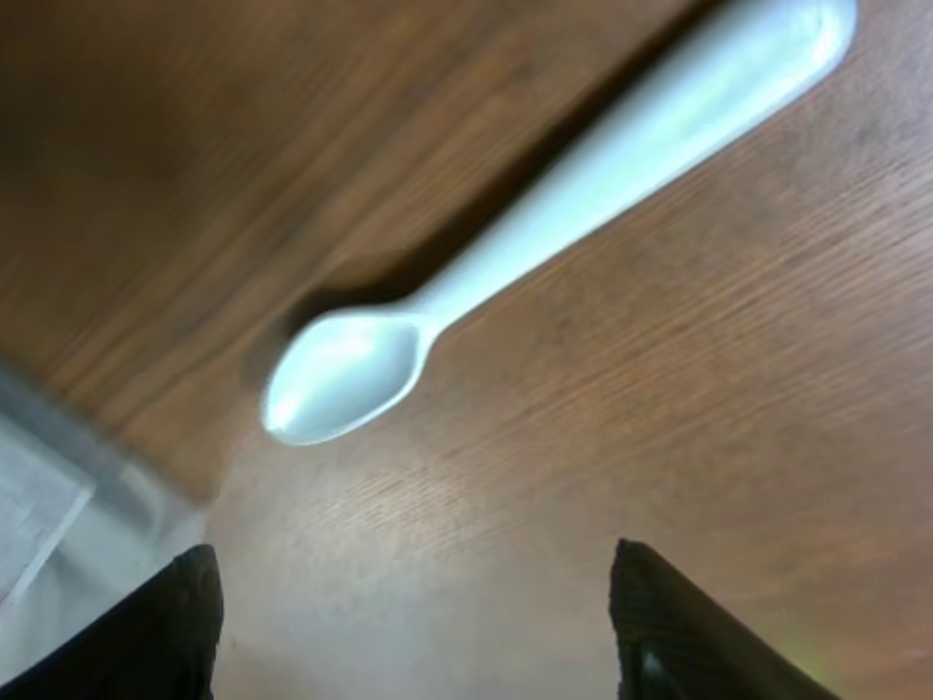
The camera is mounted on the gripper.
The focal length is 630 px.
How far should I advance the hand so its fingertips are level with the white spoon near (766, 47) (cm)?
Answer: 5.6
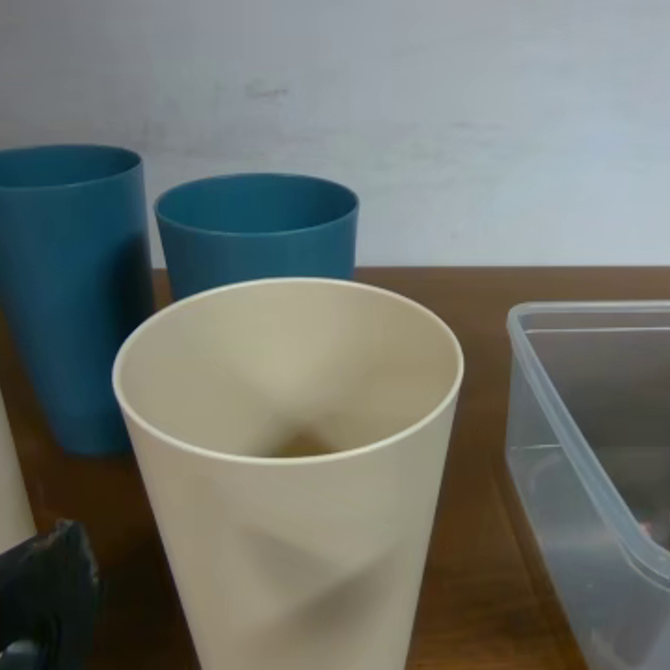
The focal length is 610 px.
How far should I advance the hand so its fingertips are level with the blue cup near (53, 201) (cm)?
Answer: 20.7
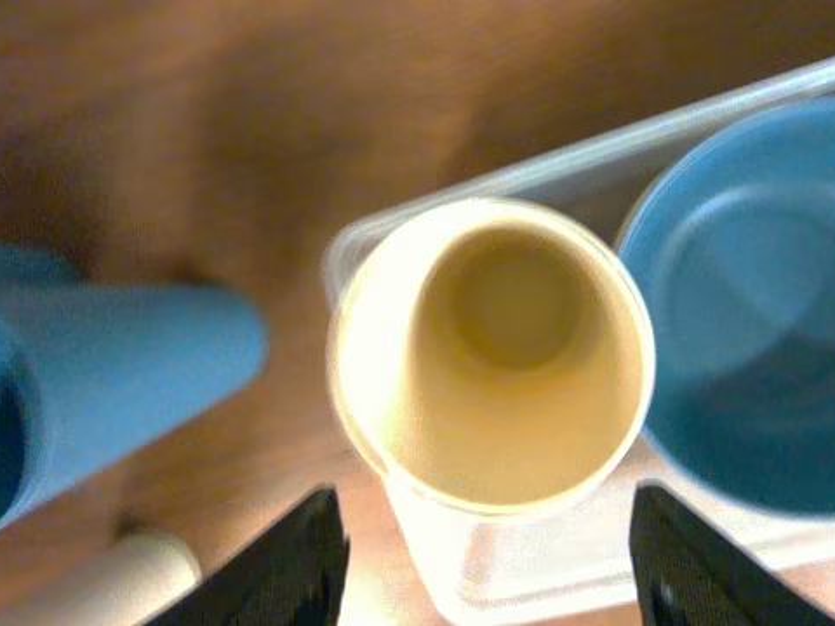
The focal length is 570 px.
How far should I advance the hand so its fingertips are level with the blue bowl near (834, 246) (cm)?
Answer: 19.4
